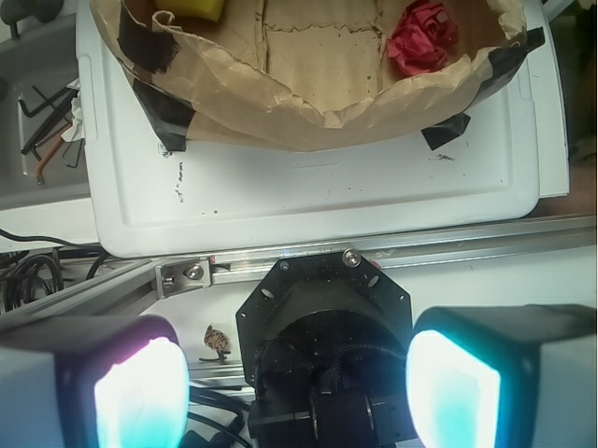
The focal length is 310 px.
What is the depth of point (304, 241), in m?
0.279
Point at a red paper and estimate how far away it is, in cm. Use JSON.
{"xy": [426, 30], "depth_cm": 23.0}
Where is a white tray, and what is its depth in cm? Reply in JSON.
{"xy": [212, 196], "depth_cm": 27.6}
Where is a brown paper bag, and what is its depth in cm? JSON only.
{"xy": [291, 69], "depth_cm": 27.5}
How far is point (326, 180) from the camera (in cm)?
27.8
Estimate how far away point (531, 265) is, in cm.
28.8
